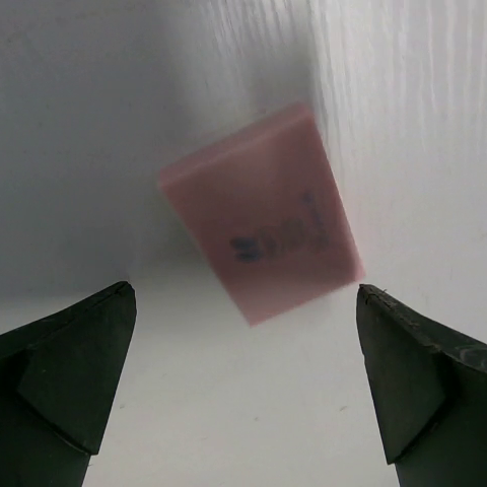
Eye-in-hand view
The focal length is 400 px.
how much further forward from the jaw tips to the pink square at pixel <256, 197>
[m] 0.017 m
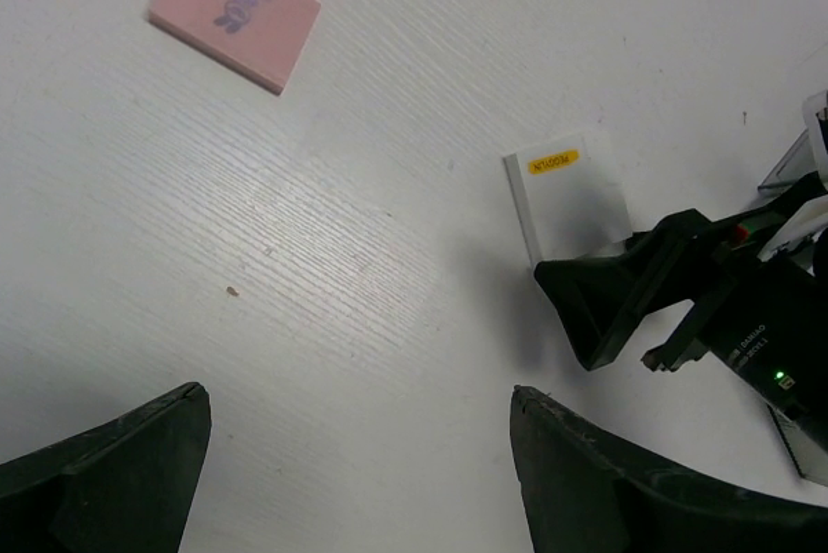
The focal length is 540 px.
how much further forward from the jaw tips to the pink square at pixel <256, 37>
[m] 0.219 m
